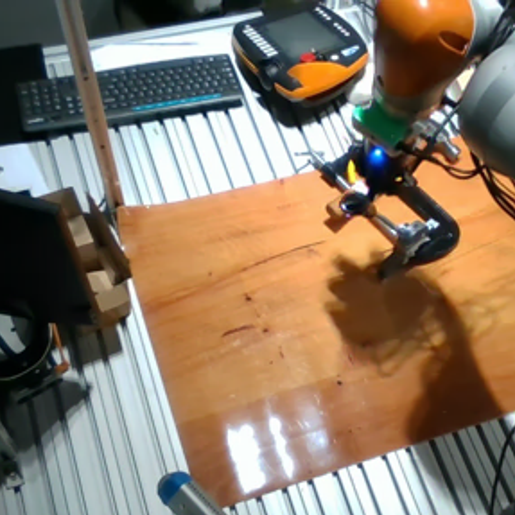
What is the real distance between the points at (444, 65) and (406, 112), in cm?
11.0
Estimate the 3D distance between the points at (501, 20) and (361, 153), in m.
0.35
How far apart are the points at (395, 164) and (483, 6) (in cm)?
28.0
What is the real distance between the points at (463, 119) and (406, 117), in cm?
19.9
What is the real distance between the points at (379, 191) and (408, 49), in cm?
36.2
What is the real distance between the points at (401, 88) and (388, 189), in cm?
27.3
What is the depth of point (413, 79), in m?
1.05
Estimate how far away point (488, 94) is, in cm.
90.9
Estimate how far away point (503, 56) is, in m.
0.92
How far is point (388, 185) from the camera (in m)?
1.33
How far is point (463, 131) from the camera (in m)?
0.96
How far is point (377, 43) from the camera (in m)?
1.05
